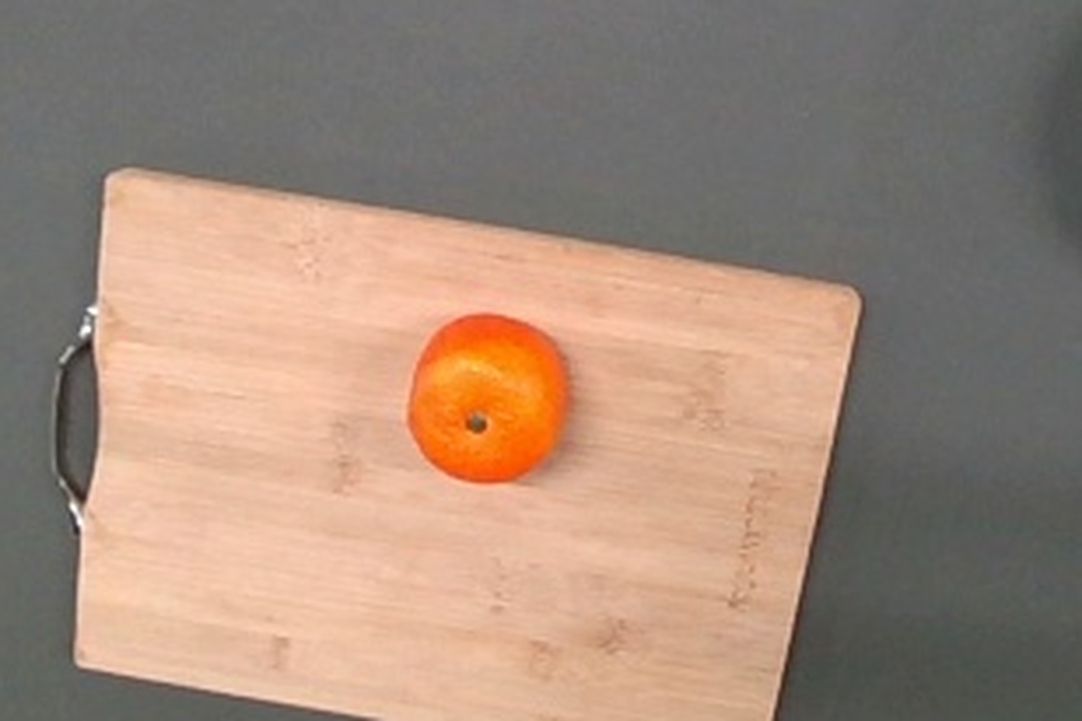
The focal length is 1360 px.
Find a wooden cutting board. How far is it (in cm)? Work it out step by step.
Location: (278, 551)
Edge pixels: (100, 418), (811, 536)
Span in the image = sqrt((811 - 100)^2 + (536 - 418)^2) = 721 px
Actual span: about 32.6 cm
Distance from the camera = focal length * actual span / span in the image = 1360 * 32.6 / 721 = 61.5 cm
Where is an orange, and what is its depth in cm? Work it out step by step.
Location: (488, 404)
Edge pixels: (472, 481), (505, 316)
Span in the image = sqrt((505 - 472)^2 + (481 - 316)^2) = 168 px
Actual span: about 7.1 cm
Distance from the camera = focal length * actual span / span in the image = 1360 * 7.1 / 168 = 57.5 cm
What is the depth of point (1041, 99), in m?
0.575
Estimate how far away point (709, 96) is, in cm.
58.1
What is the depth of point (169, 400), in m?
0.611
